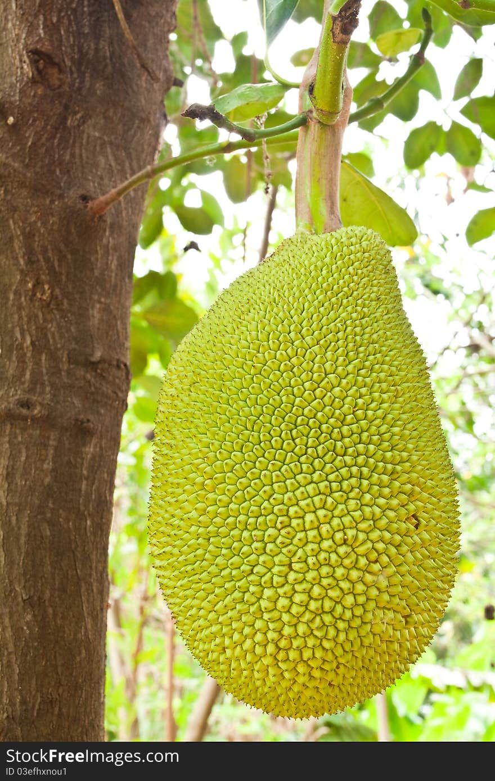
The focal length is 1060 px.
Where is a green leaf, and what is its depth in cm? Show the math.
Pixel: (373, 208)
Edge pixels: (340, 179), (411, 243)
Size in the image = √((411 − 340)² + (243 − 179)²) = 96 px
Physical size ≈ 9.9 cm
Distance = focal length × physical size / size in the image = 1060 × 9.9 / 96 = 109.3 cm
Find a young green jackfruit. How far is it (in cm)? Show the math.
Pixel: (306, 481)
Edge pixels: (302, 715), (306, 235)
Size in the image = √((306 − 302)² + (715 − 235)²) = 480 px
Physical size ≈ 36.1 cm
Distance = focal length × physical size / size in the image = 1060 × 36.1 / 480 = 79.7 cm
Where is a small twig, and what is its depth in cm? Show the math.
Pixel: (185, 158)
Edge pixels: (87, 204), (306, 116)
Size in the image = √((306 − 87)² + (204 − 116)²) = 236 px
Physical size ≈ 19.5 cm
Distance = focal length × physical size / size in the image = 1060 × 19.5 / 236 = 87.6 cm
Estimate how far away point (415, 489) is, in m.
0.794
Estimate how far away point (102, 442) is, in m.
0.887
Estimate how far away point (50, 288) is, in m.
0.884
